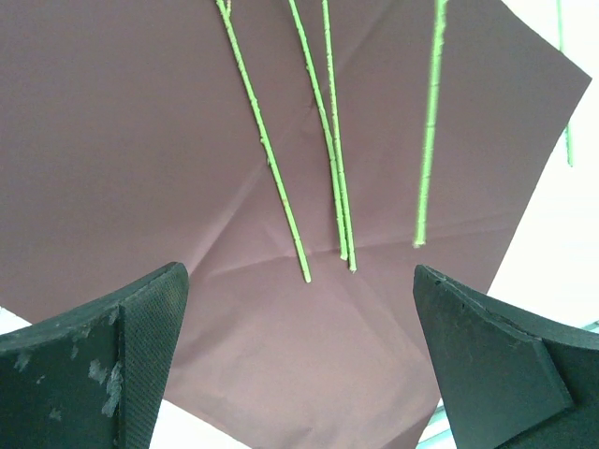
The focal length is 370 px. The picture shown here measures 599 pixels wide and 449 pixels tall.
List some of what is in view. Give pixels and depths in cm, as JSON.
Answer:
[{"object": "paper", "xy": [141, 140], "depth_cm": 29.6}]

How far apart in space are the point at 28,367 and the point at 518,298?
1.463ft

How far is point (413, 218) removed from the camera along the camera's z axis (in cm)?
36.7

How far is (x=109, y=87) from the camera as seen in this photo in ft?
0.961

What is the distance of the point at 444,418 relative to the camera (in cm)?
35.4

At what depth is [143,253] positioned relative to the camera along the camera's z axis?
0.287m

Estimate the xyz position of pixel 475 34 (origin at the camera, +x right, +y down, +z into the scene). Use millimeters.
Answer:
(210, -223, 424)

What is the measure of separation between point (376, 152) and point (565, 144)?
0.883 ft

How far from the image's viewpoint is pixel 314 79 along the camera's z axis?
13.76 inches

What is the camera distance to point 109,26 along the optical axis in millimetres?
298

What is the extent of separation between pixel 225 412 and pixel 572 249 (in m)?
0.427

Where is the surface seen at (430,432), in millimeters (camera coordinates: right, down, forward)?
(129, 199, 347)

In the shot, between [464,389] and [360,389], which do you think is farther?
[360,389]

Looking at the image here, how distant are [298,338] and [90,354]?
0.820 feet

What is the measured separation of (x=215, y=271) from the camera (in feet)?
0.992

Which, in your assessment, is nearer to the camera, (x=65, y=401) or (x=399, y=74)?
(x=65, y=401)

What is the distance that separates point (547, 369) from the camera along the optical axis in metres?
0.067

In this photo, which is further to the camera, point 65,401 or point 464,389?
point 464,389
